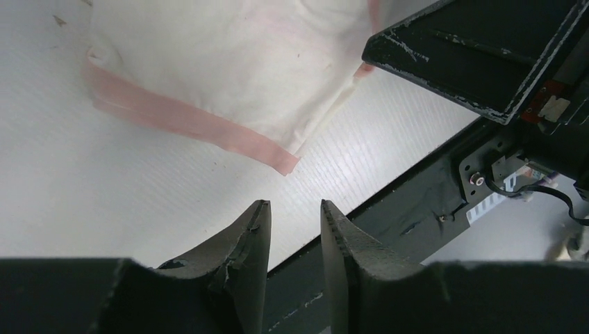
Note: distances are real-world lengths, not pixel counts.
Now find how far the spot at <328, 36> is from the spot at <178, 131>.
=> That's roughly 116 mm.
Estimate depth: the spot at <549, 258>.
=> It's 490 mm away.
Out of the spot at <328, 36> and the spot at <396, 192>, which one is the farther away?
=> That's the spot at <396, 192>.
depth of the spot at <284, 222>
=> 262 mm or so.
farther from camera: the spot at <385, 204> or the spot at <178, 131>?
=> The spot at <385, 204>, I'd say.
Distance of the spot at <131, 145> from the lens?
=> About 190 mm from the camera.
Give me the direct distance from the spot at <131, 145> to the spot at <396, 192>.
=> They're about 231 mm apart.
